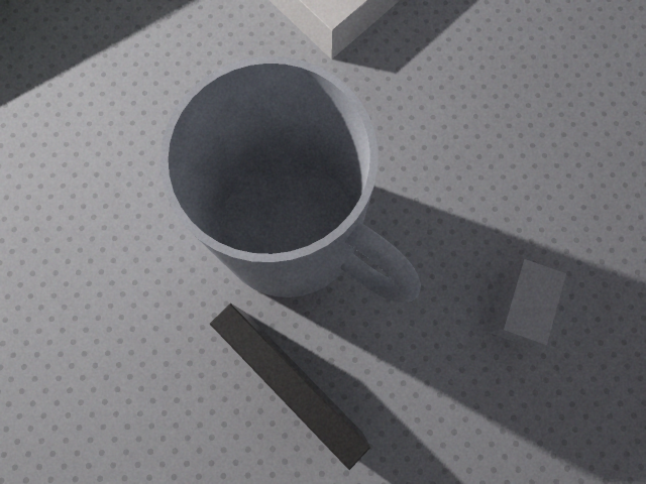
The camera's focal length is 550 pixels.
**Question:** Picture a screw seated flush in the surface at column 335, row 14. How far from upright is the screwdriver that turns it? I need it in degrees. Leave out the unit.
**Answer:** 0

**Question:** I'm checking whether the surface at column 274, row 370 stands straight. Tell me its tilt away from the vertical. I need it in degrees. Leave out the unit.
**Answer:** 90

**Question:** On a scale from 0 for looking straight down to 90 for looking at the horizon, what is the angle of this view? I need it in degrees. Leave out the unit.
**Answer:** 12

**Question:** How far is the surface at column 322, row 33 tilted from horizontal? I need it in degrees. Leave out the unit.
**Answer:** 90

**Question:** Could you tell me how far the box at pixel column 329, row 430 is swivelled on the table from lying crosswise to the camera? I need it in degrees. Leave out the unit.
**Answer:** 45

